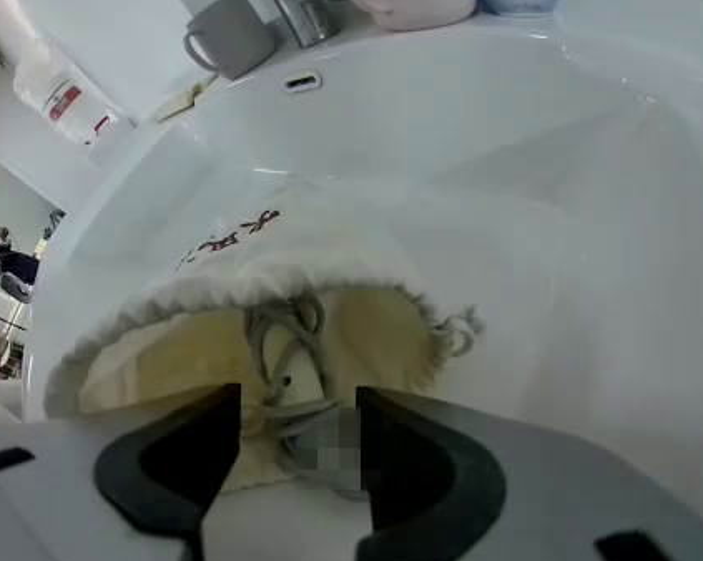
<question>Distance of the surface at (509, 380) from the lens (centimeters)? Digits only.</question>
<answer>14.4</answer>
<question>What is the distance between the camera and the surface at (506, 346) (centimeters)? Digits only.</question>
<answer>15.3</answer>
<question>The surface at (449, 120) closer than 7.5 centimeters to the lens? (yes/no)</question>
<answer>No</answer>
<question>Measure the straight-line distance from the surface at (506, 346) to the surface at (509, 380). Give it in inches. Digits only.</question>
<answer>0.9</answer>
